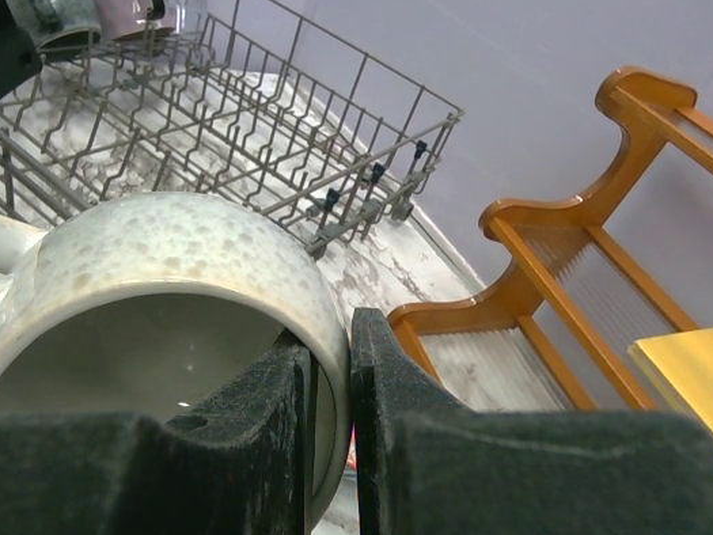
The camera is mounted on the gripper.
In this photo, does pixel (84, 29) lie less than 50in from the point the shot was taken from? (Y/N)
Y

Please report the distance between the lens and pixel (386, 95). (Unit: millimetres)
about 790mm

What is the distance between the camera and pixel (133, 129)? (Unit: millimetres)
about 614mm

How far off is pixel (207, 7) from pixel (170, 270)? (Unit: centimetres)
about 77.2cm

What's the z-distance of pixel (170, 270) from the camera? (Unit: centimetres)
about 10.3cm

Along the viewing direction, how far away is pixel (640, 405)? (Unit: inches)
about 13.5in

